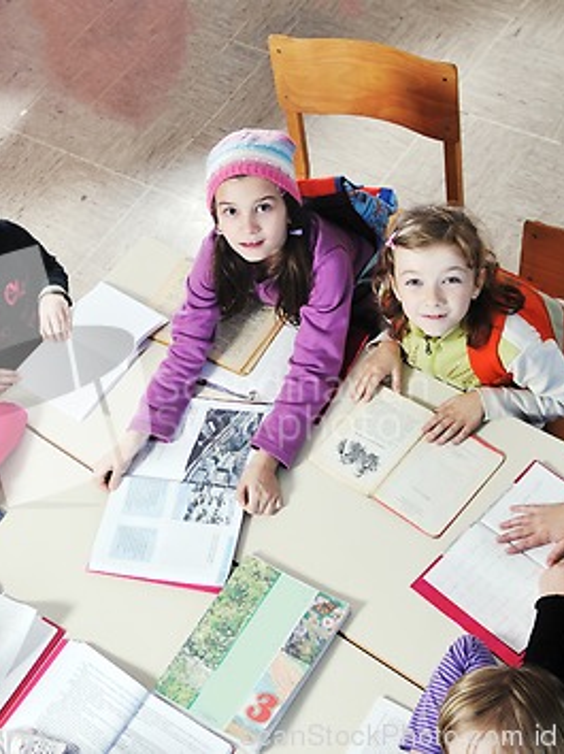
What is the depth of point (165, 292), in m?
2.227
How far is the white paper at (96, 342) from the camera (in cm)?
219.1
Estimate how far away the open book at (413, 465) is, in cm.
187.2
